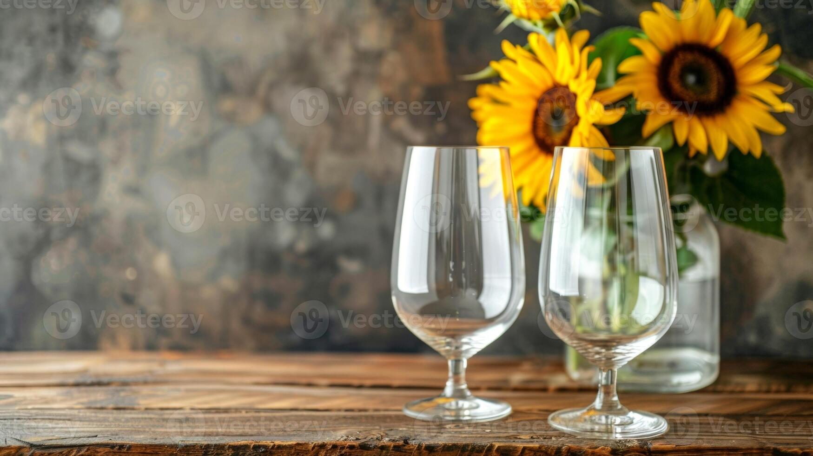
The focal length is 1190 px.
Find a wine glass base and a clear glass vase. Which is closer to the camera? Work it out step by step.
Wine glass base: at (608, 424), depth ~ 77.2 cm
Clear glass vase: at (690, 322), depth ~ 90.1 cm
Comparison: 77.2 < 90.1
Answer: wine glass base
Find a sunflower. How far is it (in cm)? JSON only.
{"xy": [541, 107], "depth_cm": 85.8}
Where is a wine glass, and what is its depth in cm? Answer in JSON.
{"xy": [607, 274], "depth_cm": 75.8}
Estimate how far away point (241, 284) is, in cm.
102.6
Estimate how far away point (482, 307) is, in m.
0.79
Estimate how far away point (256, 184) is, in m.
1.02
